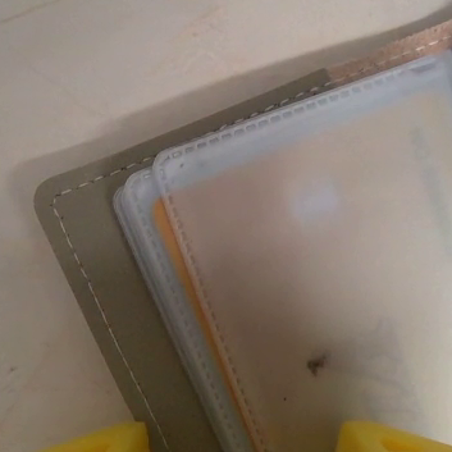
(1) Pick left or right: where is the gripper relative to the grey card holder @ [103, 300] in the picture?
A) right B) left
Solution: A)
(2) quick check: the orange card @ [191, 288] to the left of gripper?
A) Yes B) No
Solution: A)
